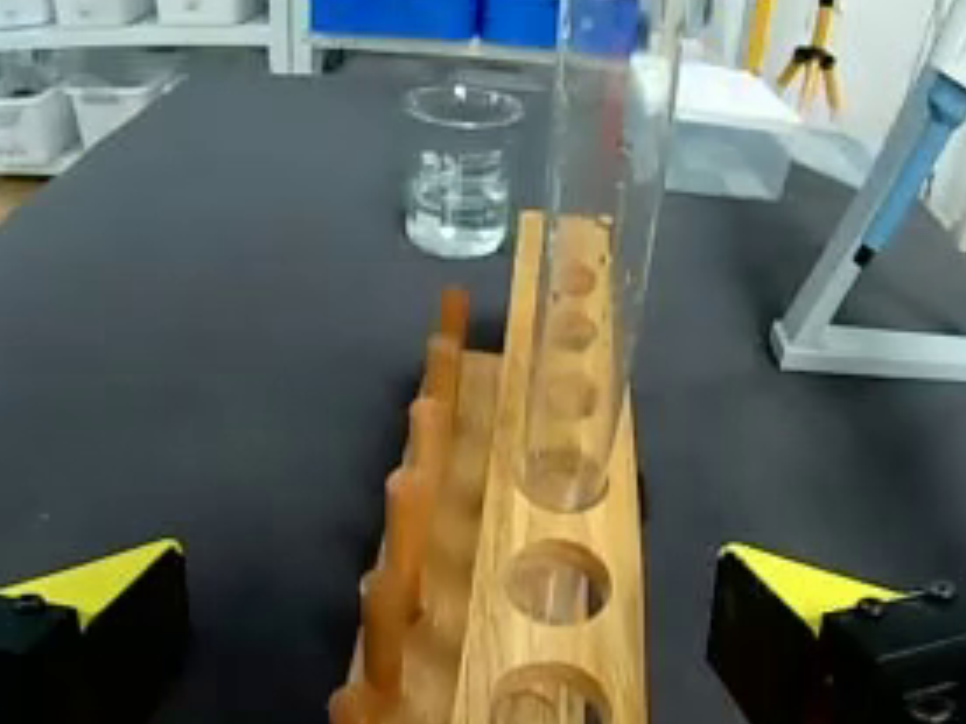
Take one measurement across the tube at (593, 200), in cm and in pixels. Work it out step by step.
Physical size ≈ 1.8 cm
Edges: (546, 197), (654, 206)
Size in the image = √((654 − 546)² + (206 − 197)²) = 108 px
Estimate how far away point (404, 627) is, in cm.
20.1
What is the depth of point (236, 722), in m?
0.18
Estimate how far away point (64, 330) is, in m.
0.34
